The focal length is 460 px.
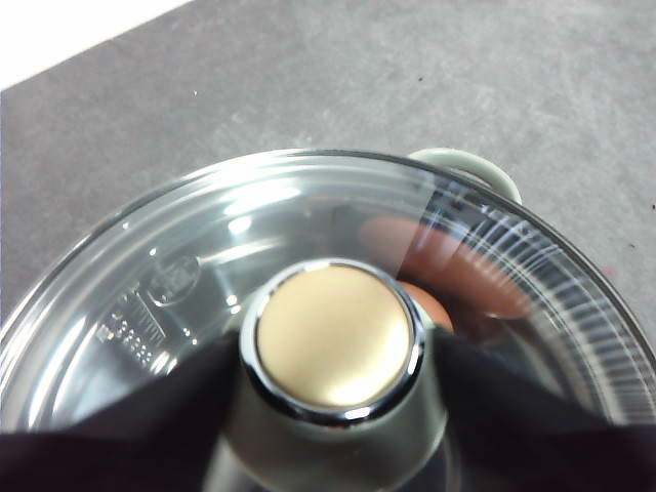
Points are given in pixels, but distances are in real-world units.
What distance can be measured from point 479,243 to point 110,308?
160mm

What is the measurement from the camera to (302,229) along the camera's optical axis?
0.729 feet

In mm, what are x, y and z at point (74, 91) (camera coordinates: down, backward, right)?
(-151, -454, -254)

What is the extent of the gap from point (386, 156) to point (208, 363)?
147 millimetres

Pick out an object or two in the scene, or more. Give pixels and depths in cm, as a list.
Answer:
- knob (333,334): 11.4 cm
- egg (431,303): 22.7 cm

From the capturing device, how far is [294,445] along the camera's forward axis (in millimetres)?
111

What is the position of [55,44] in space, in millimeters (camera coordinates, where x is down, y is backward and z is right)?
(-202, -466, -280)

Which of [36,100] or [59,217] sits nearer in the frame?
[59,217]

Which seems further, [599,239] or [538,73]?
[538,73]

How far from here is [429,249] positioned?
223 millimetres

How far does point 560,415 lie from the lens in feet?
0.270

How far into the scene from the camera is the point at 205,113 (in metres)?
0.439

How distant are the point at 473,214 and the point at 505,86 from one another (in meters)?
0.314

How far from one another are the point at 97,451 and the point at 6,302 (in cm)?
33.1

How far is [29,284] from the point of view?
33.7 centimetres

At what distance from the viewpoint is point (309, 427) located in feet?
0.349

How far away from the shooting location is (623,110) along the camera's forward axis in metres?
0.454

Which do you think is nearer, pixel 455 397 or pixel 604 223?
pixel 455 397
